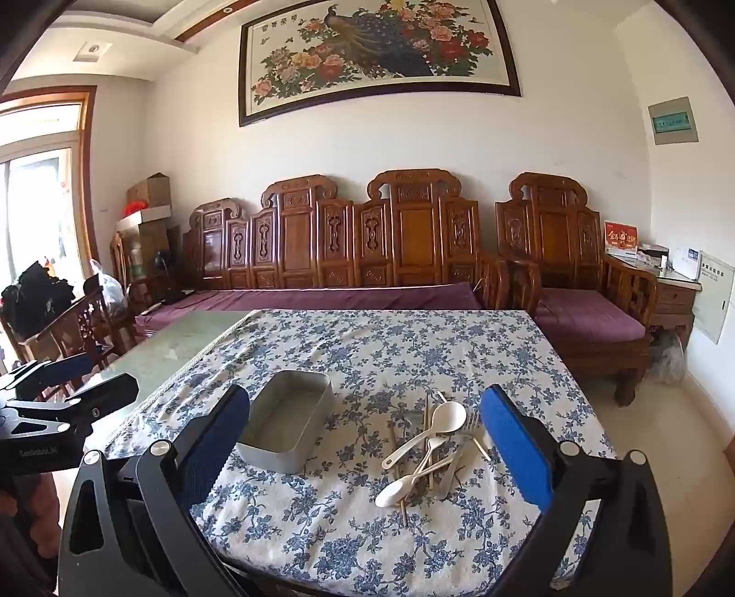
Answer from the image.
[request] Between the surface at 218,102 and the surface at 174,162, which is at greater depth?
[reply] The surface at 174,162.
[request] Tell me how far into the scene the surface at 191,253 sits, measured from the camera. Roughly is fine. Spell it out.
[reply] One hundred eighty-six centimetres.
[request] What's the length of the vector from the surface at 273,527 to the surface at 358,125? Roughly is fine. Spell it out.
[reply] One hundred seventy-nine centimetres.
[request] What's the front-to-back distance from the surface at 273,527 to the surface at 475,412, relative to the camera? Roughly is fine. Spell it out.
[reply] Nineteen centimetres.
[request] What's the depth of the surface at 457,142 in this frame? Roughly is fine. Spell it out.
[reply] One hundred thirty-four centimetres.
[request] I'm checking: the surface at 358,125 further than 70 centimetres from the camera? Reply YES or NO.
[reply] YES.
